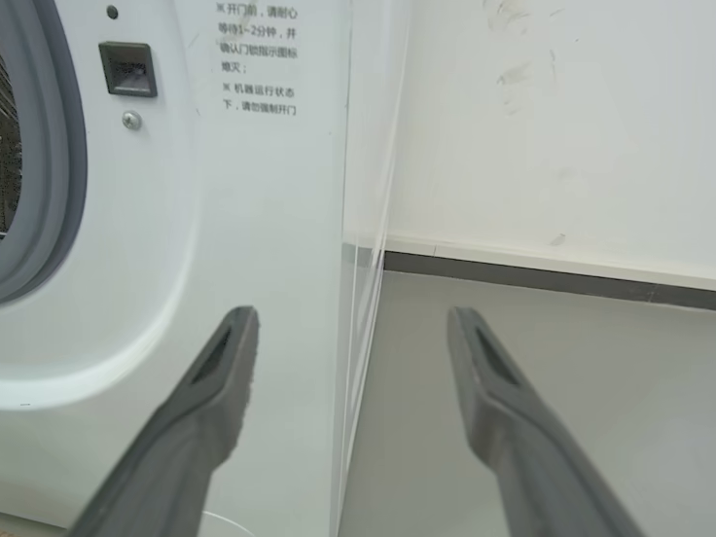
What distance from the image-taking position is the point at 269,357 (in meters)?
0.269

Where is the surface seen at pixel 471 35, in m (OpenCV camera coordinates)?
(0.162, -0.334, 0.707)

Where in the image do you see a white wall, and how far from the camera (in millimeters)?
[600, 95], 719 millimeters

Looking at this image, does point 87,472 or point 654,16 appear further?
point 654,16

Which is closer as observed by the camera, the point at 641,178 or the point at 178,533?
the point at 178,533

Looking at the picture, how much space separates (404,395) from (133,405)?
44.0cm

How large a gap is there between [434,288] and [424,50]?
0.402m

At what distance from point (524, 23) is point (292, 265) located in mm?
628

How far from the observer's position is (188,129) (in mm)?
217

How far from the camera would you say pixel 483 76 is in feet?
2.409

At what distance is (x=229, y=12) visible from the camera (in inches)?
6.79

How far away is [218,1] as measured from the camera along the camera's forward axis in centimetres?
17.1

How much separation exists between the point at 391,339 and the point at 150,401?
0.514 m

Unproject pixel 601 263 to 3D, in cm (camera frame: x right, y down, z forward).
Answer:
(42.7, -0.9, 85.2)

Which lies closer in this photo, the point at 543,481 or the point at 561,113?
the point at 543,481

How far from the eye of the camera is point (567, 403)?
26.98 inches

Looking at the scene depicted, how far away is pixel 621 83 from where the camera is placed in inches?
27.73

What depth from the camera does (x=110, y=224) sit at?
25.9 centimetres
